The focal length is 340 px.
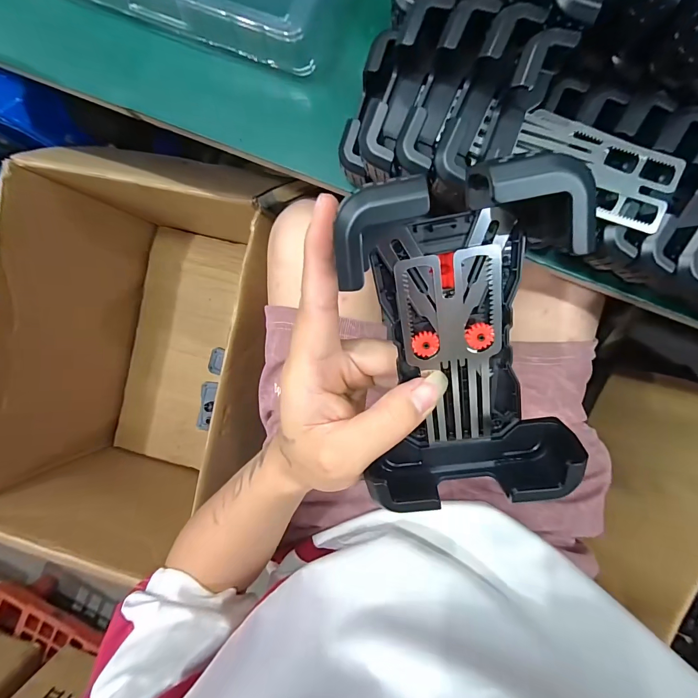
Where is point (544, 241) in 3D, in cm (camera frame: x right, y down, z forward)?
(14.7, -8.0, 25.8)

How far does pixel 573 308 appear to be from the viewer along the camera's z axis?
1.047 feet

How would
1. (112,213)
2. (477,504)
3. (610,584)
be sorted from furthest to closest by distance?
(112,213) > (610,584) > (477,504)

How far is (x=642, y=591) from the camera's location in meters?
0.448

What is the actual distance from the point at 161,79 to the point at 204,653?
0.441m

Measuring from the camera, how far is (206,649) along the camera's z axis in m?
0.237

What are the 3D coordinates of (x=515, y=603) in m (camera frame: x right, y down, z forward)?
(0.123, 0.188, 0.255)

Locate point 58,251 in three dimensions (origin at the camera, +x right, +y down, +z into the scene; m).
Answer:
(-0.530, -0.178, 0.628)

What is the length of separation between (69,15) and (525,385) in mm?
520

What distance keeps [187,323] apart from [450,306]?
0.825 meters

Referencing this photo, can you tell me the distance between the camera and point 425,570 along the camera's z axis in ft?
0.958

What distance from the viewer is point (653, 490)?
0.469 metres

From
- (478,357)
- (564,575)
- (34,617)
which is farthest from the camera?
(34,617)

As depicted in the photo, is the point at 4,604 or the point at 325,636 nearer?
the point at 325,636

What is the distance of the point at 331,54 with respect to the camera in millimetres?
265

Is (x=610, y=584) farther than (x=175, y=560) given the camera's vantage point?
Yes

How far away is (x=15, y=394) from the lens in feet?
1.983

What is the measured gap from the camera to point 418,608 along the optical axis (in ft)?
0.870

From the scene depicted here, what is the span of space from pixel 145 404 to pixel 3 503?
28.8 cm

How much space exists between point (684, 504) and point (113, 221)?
3.503 ft

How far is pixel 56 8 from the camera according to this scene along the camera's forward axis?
28.4 centimetres

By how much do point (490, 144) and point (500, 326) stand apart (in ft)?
0.399
